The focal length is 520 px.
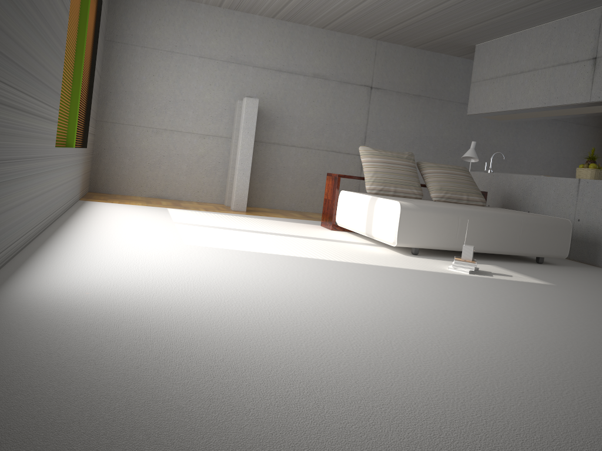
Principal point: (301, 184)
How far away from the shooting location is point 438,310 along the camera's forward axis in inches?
119

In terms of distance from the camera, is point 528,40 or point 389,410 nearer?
point 389,410

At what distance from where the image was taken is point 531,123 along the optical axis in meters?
10.3

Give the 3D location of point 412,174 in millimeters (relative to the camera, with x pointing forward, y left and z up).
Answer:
(6605, -1423, 125)

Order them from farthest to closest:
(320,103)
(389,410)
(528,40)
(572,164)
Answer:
(572,164), (320,103), (528,40), (389,410)

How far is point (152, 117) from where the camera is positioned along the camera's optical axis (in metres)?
8.11

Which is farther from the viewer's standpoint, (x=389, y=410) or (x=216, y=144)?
(x=216, y=144)

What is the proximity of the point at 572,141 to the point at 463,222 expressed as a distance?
265 inches

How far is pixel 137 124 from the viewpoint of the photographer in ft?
26.4

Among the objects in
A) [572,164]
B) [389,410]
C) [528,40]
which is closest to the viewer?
[389,410]

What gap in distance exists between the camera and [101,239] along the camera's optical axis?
401 cm

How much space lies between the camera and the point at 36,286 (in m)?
2.54

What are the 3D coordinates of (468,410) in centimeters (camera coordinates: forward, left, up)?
(171, -55, -75)

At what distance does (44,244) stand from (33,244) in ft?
0.23

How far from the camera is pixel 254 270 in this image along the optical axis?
354 centimetres

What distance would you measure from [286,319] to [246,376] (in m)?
0.73

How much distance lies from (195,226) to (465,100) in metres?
6.42

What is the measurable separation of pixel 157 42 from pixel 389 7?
3.56 metres

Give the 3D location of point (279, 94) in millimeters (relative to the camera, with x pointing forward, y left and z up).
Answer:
(8701, 359, 1494)

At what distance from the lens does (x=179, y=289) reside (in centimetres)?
280

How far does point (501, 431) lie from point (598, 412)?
491mm

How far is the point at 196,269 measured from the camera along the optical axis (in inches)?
132
